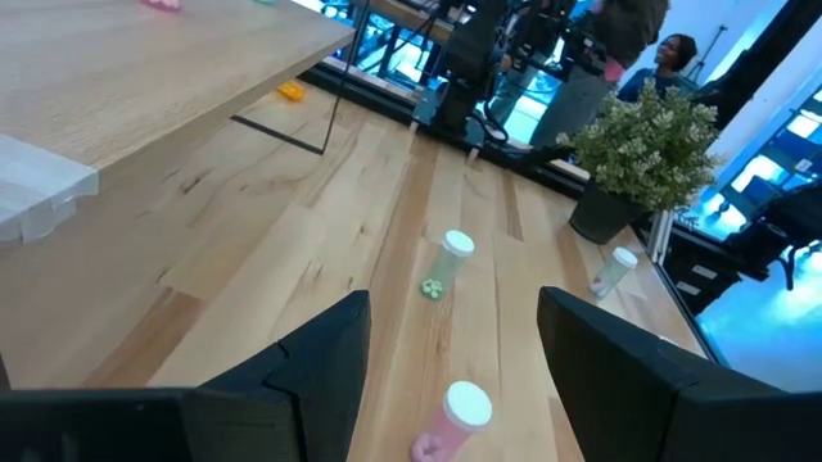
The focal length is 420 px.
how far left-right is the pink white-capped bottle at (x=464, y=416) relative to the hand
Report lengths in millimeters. About 15 millimeters right.
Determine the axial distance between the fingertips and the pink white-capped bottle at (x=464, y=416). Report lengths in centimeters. 7.6 centimeters.
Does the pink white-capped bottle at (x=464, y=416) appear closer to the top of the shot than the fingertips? No.
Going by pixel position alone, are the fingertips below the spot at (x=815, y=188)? Yes.
